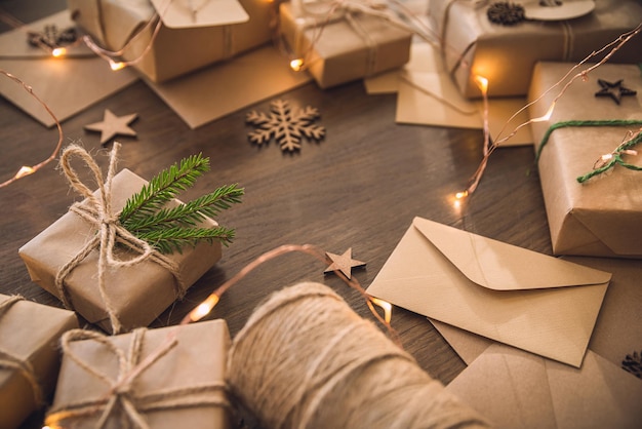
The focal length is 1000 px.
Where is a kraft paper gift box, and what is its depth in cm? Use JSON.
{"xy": [120, 282], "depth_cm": 66.8}
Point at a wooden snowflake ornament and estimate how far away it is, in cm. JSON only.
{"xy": [285, 125], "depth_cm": 84.0}
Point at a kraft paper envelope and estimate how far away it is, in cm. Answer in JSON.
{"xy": [494, 289], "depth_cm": 72.8}
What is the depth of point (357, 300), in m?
0.73
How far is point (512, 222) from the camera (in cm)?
78.2
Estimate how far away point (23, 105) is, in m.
0.83
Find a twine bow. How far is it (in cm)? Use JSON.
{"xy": [105, 232], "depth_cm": 67.8}
